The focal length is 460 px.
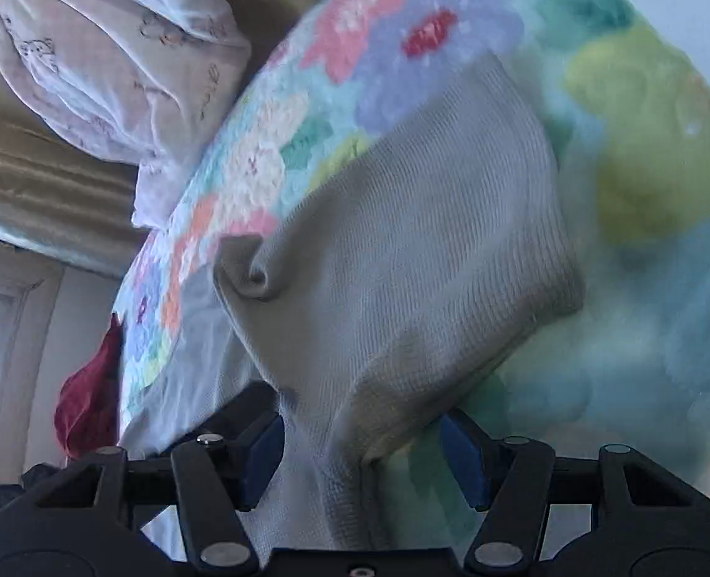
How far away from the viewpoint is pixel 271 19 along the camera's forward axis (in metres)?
0.665

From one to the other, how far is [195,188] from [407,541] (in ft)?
1.819

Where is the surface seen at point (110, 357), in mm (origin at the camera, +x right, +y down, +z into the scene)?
(-433, 116, 730)

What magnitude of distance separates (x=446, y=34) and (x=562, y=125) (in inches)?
5.08

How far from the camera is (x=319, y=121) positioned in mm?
347

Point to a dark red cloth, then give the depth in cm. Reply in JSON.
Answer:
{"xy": [86, 394], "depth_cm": 67.5}

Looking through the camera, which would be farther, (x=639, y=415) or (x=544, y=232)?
(x=544, y=232)

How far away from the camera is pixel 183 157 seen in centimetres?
62.5

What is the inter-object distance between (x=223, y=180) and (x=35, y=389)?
1.041m

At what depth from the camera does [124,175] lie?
1270 millimetres

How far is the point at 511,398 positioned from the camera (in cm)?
15.2

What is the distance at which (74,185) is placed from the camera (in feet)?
3.742

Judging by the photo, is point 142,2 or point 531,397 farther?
point 142,2

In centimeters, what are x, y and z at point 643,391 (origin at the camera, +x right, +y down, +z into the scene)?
(8.6, 2.9, 11.5)

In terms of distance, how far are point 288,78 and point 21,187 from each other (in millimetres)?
1053

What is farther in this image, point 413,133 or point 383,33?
point 383,33

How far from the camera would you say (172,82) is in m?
0.576

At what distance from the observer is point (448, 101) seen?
221 mm
